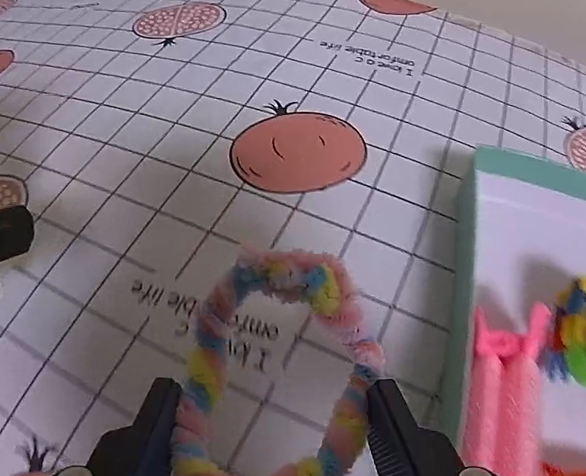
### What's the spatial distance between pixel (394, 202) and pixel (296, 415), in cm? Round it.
11

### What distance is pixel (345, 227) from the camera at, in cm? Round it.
22

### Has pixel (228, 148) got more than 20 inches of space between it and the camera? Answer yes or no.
No

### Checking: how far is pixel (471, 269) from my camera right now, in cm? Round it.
17

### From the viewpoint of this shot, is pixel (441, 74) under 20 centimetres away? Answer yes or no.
No

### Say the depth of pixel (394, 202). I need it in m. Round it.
0.22

